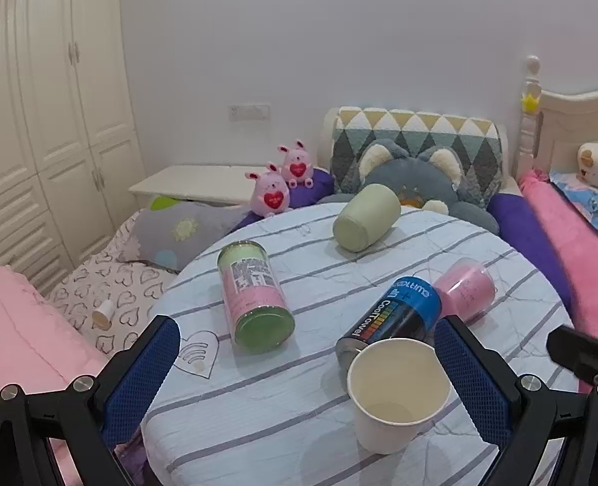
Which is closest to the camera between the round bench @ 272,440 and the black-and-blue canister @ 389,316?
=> The round bench
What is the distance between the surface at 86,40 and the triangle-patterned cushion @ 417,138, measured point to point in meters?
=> 1.869 m
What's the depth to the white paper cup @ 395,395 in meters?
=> 0.224 m
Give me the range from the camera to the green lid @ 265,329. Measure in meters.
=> 0.293 m
